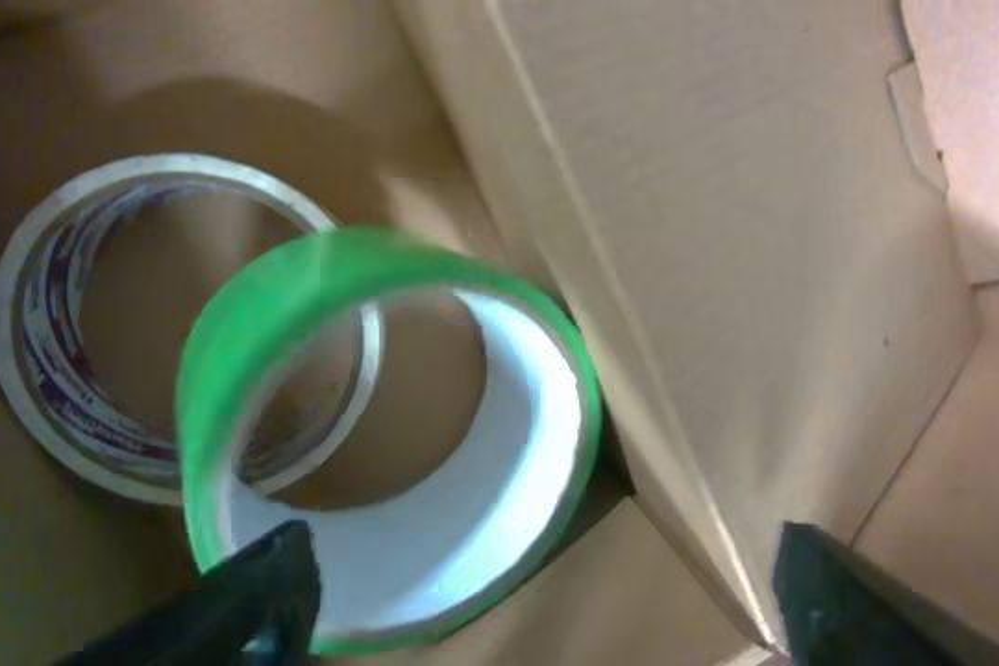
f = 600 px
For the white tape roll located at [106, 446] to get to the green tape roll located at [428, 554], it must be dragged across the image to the right.
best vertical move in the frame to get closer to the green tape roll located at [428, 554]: down
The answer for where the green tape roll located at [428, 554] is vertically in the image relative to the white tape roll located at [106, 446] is down.
